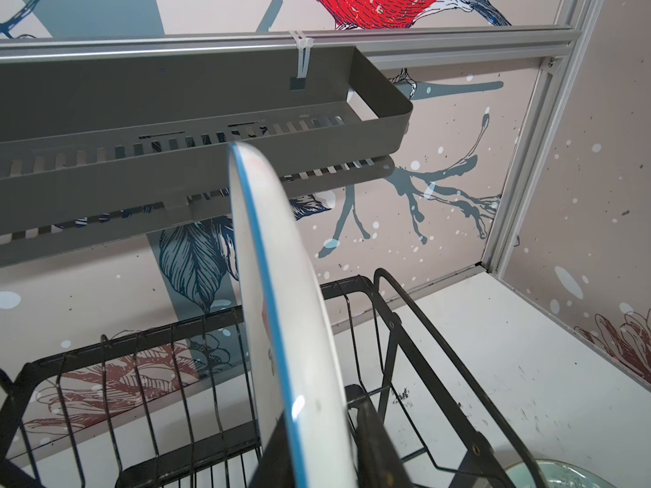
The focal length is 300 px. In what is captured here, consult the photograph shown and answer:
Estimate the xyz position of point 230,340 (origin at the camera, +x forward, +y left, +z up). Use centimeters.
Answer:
(50.1, 15.5, -14.8)

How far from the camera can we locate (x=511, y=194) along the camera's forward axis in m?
0.622

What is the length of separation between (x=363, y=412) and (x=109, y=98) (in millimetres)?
298

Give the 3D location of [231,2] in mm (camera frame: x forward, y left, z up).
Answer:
(305, 94, 227)

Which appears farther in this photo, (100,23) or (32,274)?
(32,274)

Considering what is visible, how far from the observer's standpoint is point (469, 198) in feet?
1.975

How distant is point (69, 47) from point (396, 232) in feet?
1.584

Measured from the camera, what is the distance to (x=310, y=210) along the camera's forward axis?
1.526 ft

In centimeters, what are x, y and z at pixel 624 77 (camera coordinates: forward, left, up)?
(43.7, -43.2, 22.4)

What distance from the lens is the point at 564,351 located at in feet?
1.663

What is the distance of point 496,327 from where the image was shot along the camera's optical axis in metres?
0.551

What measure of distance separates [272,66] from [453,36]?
232mm

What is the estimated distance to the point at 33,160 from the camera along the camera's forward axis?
0.793ft

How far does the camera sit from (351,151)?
0.815 ft

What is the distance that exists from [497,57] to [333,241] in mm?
336

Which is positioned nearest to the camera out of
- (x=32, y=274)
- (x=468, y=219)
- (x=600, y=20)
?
(x=32, y=274)

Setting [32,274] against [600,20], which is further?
[600,20]

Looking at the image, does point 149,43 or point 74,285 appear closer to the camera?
point 149,43

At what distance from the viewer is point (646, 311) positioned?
1.578ft

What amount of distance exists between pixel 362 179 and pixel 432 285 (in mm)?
454

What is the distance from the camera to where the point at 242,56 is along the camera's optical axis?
0.274 metres

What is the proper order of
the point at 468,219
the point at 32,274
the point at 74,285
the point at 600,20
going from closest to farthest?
1. the point at 32,274
2. the point at 74,285
3. the point at 600,20
4. the point at 468,219

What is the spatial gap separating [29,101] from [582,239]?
75.7 cm
